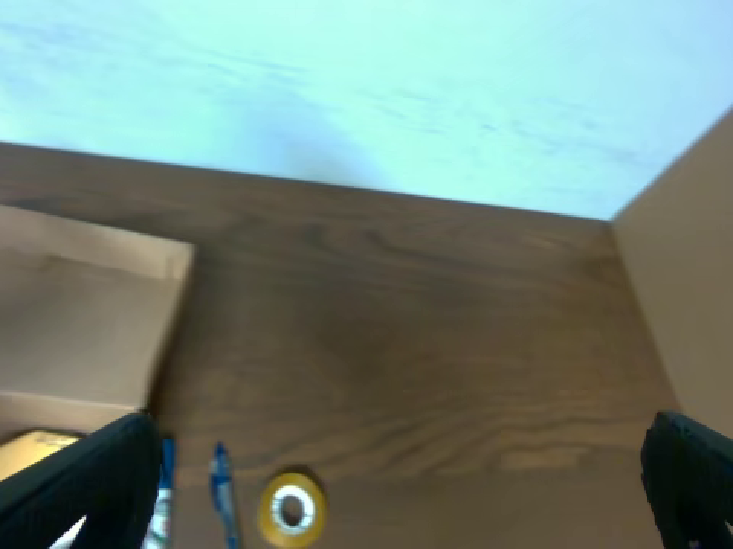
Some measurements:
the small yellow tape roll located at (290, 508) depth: 42.5cm
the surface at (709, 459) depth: 7.3cm
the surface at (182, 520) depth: 40.7cm
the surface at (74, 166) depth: 55.1cm
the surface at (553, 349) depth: 58.9cm
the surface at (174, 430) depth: 44.0cm
